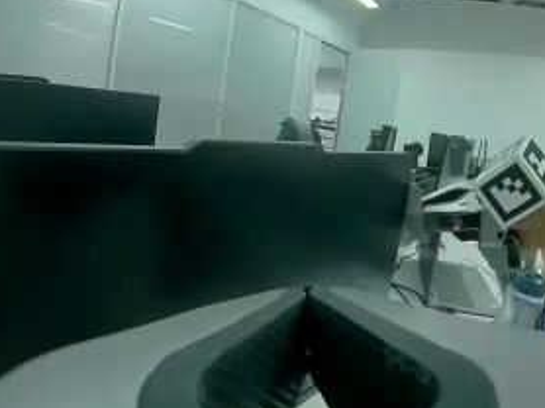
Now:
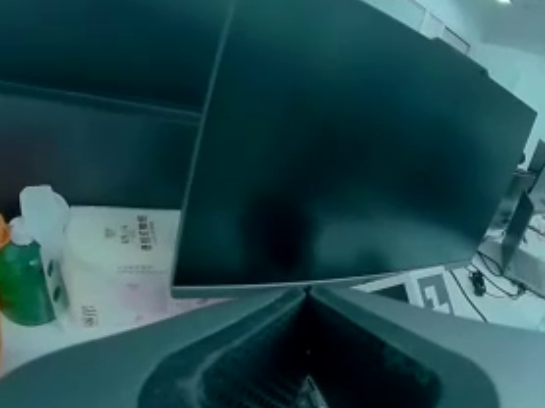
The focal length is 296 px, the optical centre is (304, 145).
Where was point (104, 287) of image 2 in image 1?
out of view
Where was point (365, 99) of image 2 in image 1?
[92, 290]
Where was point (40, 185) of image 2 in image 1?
out of view
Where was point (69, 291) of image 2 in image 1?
out of view
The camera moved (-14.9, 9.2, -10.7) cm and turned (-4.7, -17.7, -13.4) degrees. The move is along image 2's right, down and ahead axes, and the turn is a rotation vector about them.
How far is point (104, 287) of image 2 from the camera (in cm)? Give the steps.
In image 1: out of view, so can't triangulate
Depth by eye ≈ 27.5 cm
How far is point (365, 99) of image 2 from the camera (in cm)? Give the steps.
In image 1: (92, 290)
Lens distortion: too large to triangulate
Depth by eye ≈ 28.7 cm
